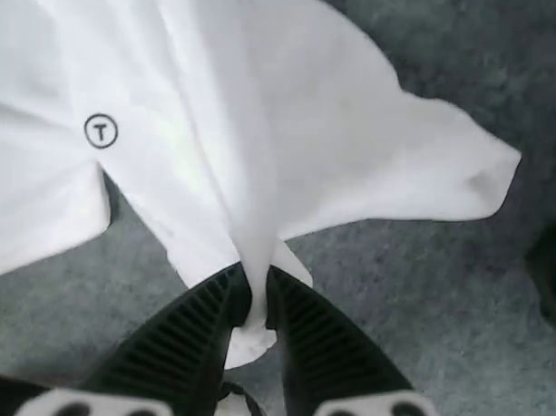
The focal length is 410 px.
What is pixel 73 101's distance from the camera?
6.93 inches

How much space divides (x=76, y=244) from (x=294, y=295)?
148 mm

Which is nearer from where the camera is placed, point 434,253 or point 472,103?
point 472,103

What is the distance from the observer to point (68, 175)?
19.7cm

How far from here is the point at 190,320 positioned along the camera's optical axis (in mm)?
102

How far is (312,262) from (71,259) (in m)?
0.128

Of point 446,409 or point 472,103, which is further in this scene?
point 446,409

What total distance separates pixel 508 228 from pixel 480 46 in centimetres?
8.9

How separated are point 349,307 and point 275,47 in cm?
14.2

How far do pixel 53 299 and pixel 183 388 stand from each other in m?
0.185

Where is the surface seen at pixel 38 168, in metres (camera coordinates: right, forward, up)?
(-0.113, 0.196, 0.019)

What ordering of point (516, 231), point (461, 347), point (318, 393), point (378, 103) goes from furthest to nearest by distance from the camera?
point (461, 347)
point (516, 231)
point (378, 103)
point (318, 393)

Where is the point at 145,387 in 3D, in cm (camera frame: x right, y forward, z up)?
(-2.6, 8.1, -3.5)

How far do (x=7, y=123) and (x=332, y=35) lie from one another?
148mm

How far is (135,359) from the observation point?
88mm

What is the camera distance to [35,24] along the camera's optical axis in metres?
0.167

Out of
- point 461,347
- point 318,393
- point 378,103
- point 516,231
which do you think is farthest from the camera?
point 461,347

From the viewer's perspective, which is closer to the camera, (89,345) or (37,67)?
(37,67)

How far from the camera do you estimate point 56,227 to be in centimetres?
21.0

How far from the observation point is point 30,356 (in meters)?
0.255

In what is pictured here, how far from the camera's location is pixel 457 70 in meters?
0.167

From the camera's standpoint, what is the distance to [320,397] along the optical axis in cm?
8.1

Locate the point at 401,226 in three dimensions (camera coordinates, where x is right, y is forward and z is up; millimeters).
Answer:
(61, 201, -9)
